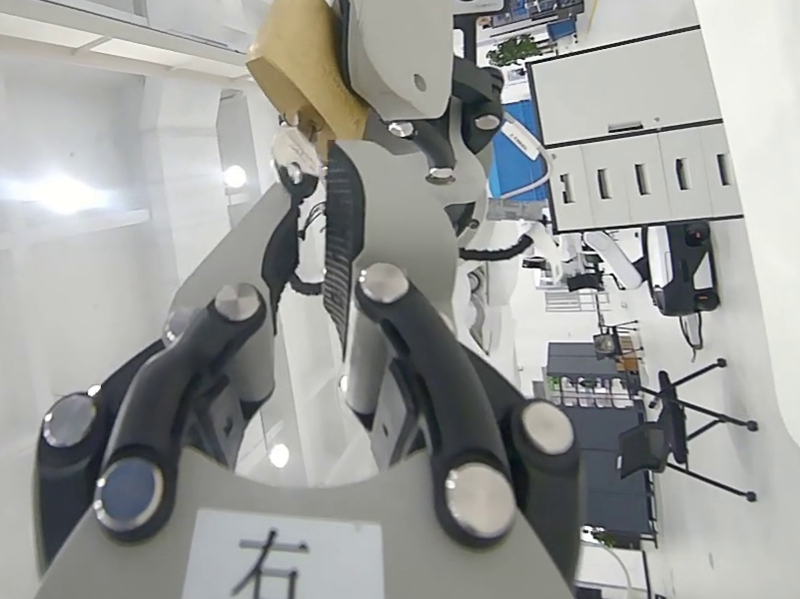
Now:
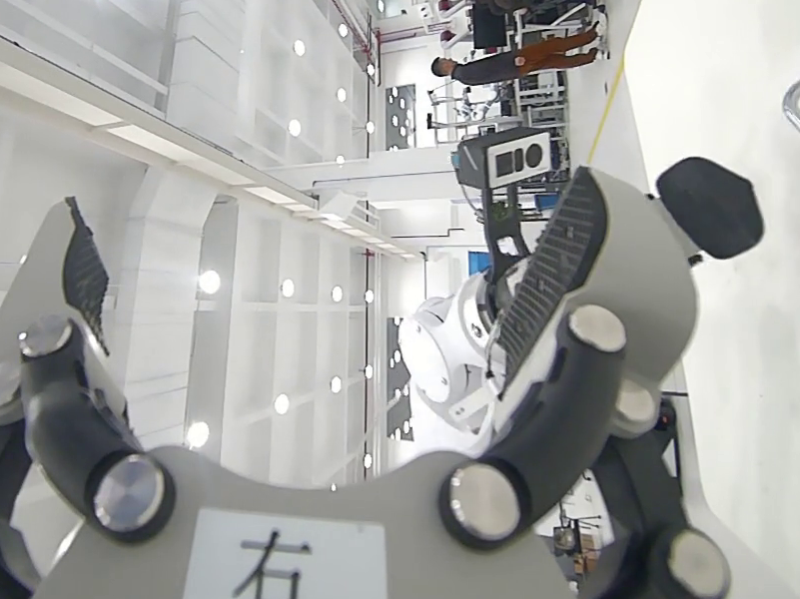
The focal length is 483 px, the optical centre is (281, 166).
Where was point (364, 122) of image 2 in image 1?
out of view
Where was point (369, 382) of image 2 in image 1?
hidden
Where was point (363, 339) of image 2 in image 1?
hidden
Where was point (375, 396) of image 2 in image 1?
hidden
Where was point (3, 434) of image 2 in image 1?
on the gripper
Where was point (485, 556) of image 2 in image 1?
on the gripper
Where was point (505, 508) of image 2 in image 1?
on the gripper
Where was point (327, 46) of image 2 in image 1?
out of view
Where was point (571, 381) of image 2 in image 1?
on the gripper
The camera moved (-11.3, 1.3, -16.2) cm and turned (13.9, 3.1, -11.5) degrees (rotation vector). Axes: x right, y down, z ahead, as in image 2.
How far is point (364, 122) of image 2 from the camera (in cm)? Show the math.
Match in image 1: out of view, so can't triangulate
Depth: about 611.6 cm
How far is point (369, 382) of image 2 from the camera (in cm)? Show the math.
Match in image 1: hidden, so can't triangulate
Depth: about 588.5 cm
